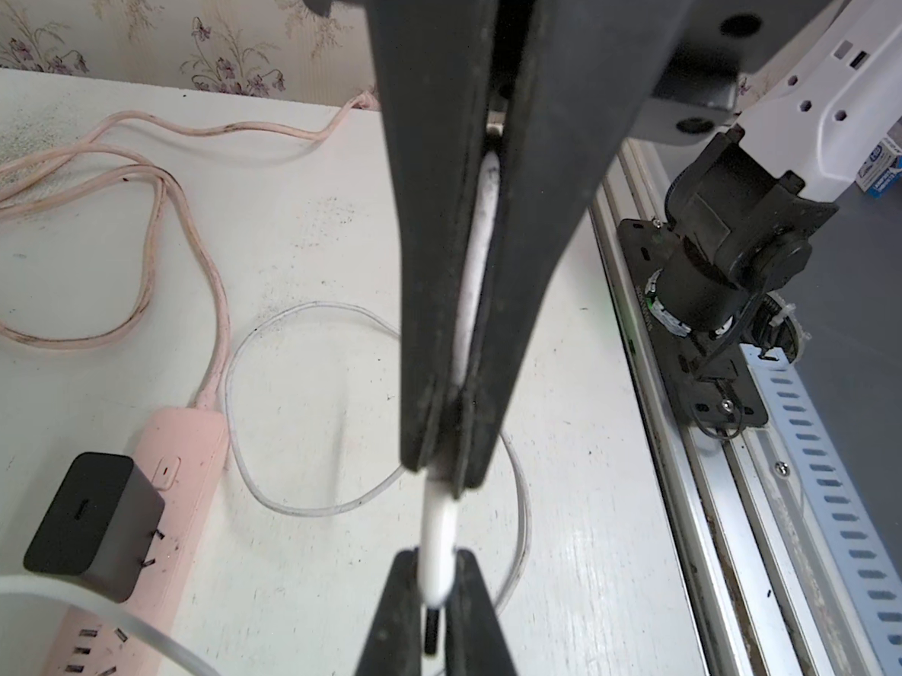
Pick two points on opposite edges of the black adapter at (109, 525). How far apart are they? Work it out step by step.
Real size ~ 5.0 cm
Edge pixels: (50, 503), (151, 542)
Apparent size = sqrt((151 - 50)**2 + (542 - 503)**2) = 108 px
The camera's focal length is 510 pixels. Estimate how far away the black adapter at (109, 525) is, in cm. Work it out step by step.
Depth = focal length * real size / apparent size = 510 * 5.0 / 108 = 23.6 cm
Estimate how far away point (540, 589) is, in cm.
29.7
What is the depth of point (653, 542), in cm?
32.2
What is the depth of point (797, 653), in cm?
29.8
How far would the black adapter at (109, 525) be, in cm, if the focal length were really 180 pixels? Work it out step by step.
Depth = focal length * real size / apparent size = 180 * 5.0 / 108 = 8.3 cm
